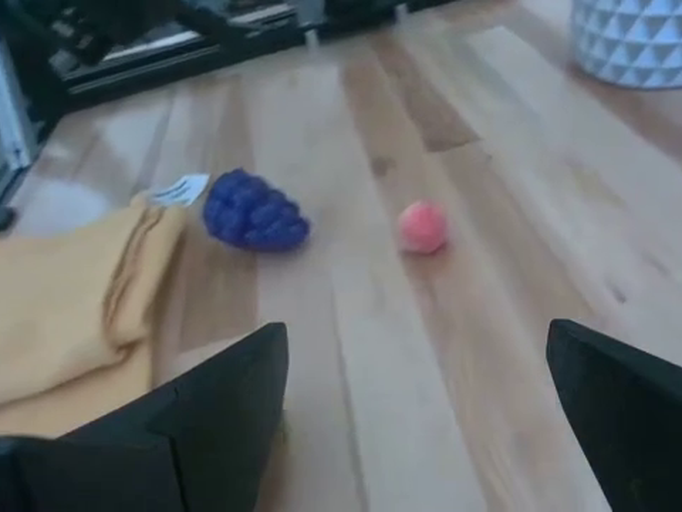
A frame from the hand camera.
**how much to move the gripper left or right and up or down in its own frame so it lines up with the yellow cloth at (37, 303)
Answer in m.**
Left: 0.211 m and down: 0.064 m.

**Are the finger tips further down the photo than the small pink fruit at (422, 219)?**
Yes.

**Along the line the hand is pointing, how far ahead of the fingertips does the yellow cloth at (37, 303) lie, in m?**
0.150 m.

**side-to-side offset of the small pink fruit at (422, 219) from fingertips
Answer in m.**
Right: 0.015 m.

